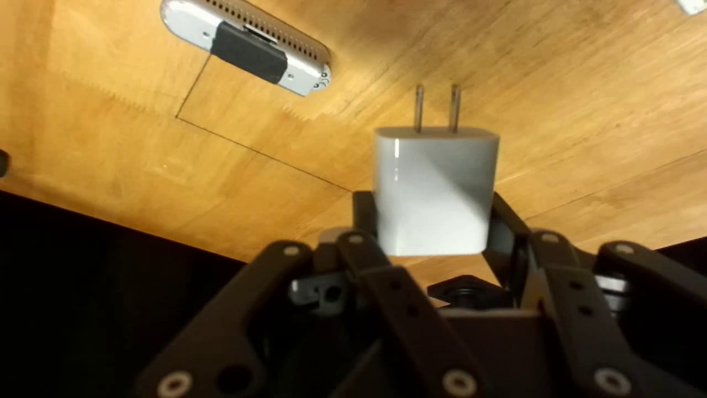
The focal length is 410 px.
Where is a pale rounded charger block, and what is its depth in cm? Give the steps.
Position in the image: (435, 162)
Edges: (374, 191), (493, 191)
Apparent size = 493 - 374 = 119 px
Actual size ~ 4.2 cm
Distance = focal length * actual size / apparent size = 410 * 4.2 / 119 = 14.5 cm
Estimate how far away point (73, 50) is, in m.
0.246
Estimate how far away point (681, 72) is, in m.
0.232
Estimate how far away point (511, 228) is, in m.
0.136
